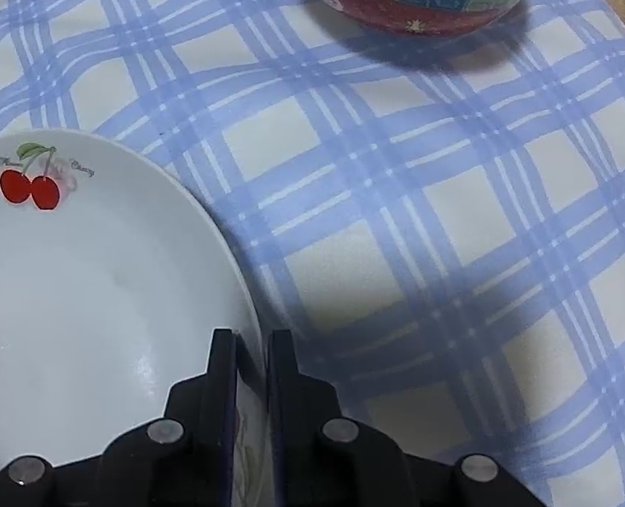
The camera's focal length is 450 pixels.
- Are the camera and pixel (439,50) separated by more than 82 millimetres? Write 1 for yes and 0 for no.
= 1
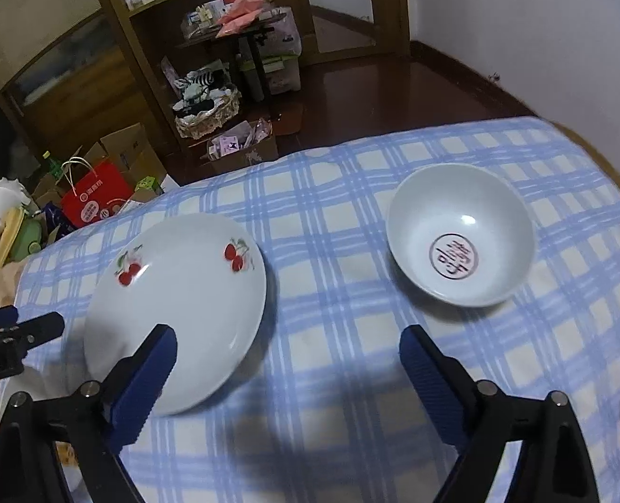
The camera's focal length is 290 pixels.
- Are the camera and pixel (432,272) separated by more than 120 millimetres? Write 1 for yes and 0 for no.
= 1
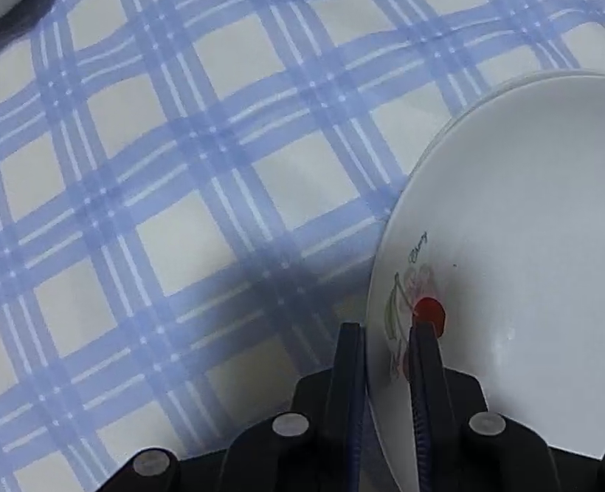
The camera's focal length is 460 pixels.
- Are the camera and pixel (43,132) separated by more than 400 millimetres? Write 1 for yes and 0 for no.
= 0
